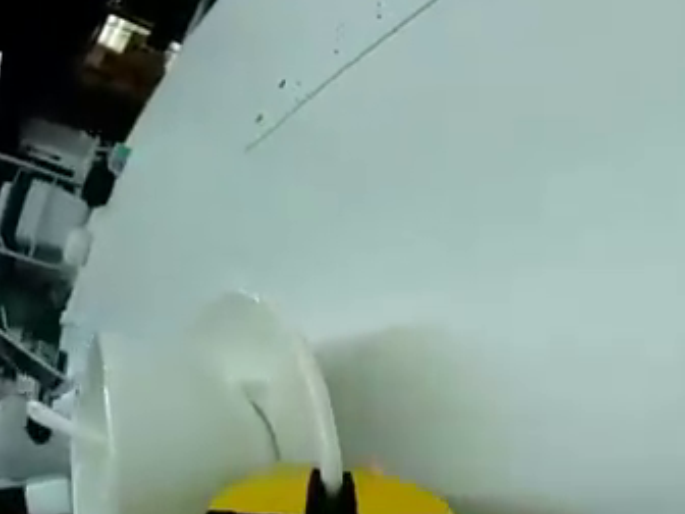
Give me the range from the camera to the spot at pixel [433, 111]. (in centimetres)
The camera is 19.8 centimeters from the spot at pixel [433, 111].

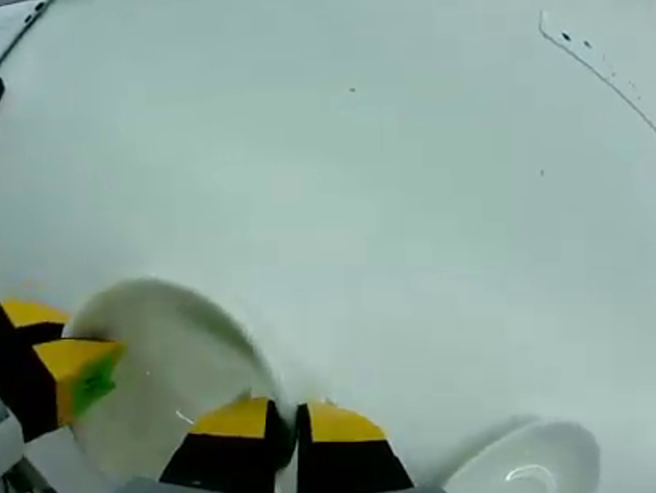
Give me the range from the camera to the spot at pixel [488, 296]. (in centimetres)
The camera is 18.5 centimeters from the spot at pixel [488, 296].

